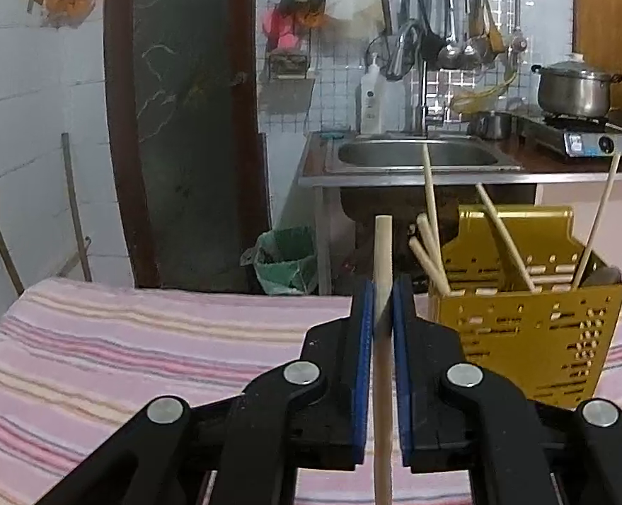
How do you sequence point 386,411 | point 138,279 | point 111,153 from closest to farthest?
point 386,411 < point 111,153 < point 138,279

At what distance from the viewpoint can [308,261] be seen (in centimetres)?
131.9

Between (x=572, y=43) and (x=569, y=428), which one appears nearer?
(x=569, y=428)

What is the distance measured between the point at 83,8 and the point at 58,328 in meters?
1.48

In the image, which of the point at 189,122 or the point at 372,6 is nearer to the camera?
the point at 372,6

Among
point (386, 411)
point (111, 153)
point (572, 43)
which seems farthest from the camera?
point (111, 153)

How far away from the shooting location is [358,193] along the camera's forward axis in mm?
1153

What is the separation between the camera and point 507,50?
1321 mm

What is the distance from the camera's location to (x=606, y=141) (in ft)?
3.33

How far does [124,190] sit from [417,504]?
1.72 meters

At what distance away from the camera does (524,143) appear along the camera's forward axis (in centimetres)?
129.7

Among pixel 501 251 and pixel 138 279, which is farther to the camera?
pixel 138 279

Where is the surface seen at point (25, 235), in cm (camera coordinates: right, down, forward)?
(-106.9, -1.3, 137.5)

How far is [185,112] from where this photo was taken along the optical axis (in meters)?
1.57

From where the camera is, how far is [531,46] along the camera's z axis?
133.8cm

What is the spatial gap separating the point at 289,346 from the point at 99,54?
1.57 meters

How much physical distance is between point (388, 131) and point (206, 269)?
0.95m

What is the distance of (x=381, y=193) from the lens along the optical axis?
3.712 feet

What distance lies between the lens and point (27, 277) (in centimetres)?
138.2

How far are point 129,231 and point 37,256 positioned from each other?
44.8 centimetres

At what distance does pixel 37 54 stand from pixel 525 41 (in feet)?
6.10

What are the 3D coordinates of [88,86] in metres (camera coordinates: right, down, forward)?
(-0.933, -0.620, 1.524)

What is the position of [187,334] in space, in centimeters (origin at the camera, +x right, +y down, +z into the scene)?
(-13.6, 9.3, 46.4)
